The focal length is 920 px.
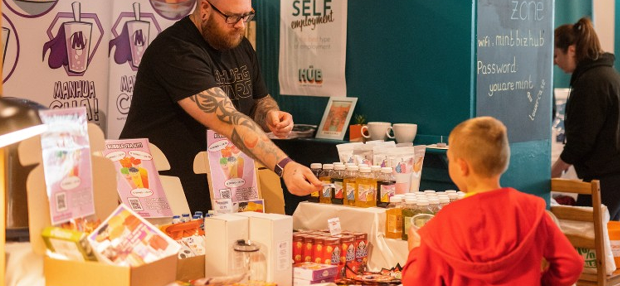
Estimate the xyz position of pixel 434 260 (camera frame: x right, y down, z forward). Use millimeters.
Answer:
(368, 348, 2703)

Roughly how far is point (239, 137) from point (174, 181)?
0.33m

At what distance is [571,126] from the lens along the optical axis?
5.48 metres

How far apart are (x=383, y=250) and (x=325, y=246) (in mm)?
359

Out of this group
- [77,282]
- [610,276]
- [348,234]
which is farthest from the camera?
[610,276]

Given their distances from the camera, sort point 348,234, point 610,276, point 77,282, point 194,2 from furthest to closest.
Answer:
point 194,2 → point 610,276 → point 348,234 → point 77,282

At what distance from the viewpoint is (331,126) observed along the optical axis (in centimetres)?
517

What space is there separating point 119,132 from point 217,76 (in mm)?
1508

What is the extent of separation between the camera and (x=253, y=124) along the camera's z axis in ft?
11.5

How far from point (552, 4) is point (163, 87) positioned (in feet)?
7.52

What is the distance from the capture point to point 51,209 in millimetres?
2564

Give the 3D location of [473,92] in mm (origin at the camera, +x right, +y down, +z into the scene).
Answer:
(808, -250, 4534)

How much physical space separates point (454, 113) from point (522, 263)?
2018mm

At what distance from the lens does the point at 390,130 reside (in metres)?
4.85

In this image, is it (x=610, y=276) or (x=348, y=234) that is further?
(x=610, y=276)

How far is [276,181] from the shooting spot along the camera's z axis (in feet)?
12.5

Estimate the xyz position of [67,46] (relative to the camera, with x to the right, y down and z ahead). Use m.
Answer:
(-1.31, -0.52, 5.00)

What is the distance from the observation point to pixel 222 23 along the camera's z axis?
3853 mm

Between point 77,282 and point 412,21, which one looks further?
point 412,21

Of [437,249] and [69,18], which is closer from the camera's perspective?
[437,249]

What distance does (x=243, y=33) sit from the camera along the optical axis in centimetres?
393

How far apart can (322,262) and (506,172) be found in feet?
5.67

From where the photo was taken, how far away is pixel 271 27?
5.57 metres
